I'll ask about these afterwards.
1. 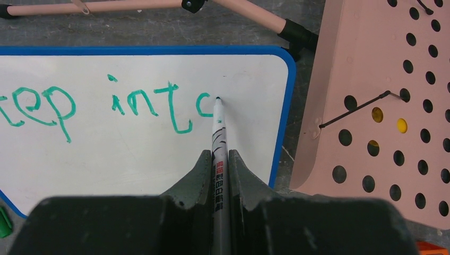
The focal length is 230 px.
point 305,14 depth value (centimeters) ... 36.6
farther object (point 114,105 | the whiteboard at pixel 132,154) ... whiteboard at pixel 132,154
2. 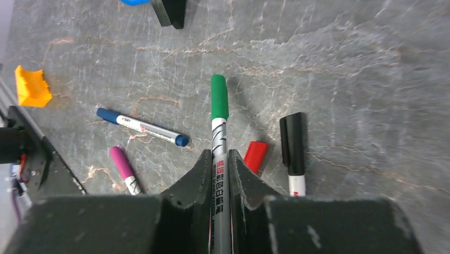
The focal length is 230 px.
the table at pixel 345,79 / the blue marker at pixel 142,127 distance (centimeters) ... 18.4
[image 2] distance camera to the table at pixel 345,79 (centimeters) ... 14.3
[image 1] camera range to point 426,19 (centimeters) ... 33.2
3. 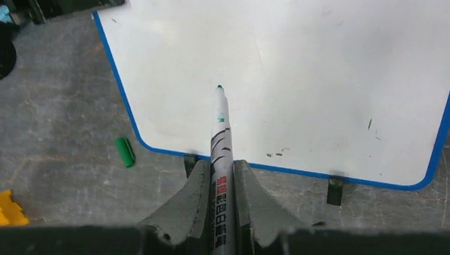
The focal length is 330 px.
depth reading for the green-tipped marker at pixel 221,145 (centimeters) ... 14.7
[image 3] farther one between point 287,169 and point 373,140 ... point 287,169
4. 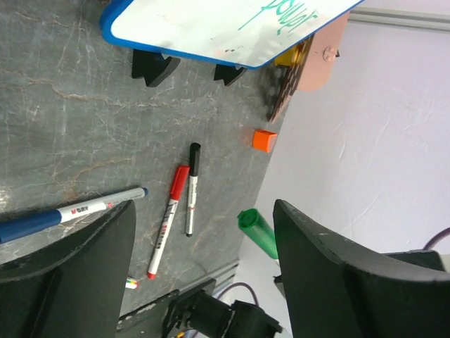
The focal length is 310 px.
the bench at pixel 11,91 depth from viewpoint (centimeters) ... 15.5
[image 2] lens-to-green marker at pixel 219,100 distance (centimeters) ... 16.4
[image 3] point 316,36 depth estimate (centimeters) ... 24.1
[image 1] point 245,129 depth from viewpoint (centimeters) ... 20.2
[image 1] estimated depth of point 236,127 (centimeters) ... 20.1
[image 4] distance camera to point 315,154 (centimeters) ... 81.5
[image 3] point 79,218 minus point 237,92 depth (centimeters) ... 13.4
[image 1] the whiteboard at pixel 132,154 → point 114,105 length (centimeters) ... 5.5
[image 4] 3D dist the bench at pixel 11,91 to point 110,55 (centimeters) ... 7.5
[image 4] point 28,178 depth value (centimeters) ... 18.0
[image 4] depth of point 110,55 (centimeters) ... 21.0
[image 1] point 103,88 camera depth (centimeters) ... 17.8
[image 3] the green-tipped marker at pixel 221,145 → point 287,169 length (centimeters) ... 19.3
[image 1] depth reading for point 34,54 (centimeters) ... 15.9
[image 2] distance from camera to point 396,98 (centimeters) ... 12.9
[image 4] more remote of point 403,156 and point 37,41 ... point 403,156
